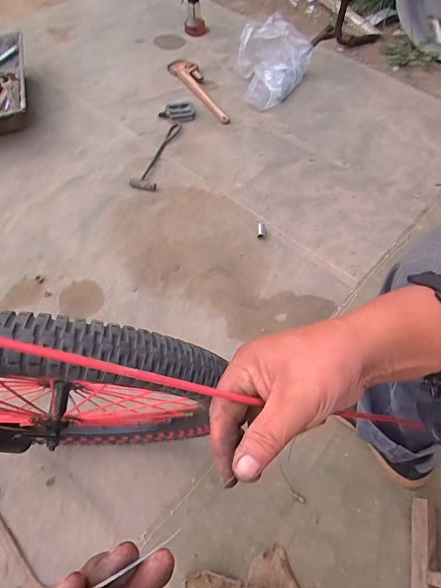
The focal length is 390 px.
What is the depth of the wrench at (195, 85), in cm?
133.9
